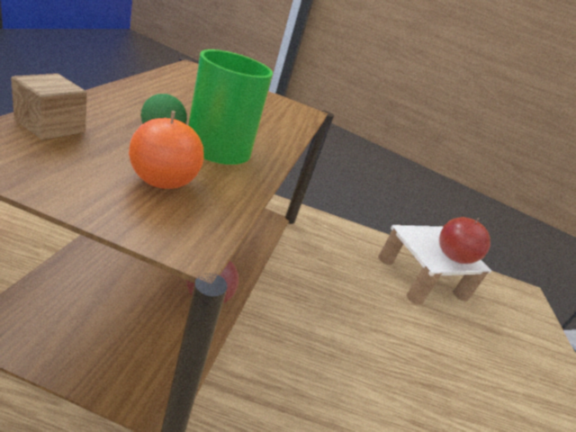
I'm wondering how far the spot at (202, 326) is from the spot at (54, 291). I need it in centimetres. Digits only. 30.2
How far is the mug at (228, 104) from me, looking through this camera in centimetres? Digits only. 38.8
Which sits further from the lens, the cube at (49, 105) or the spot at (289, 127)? spot at (289, 127)
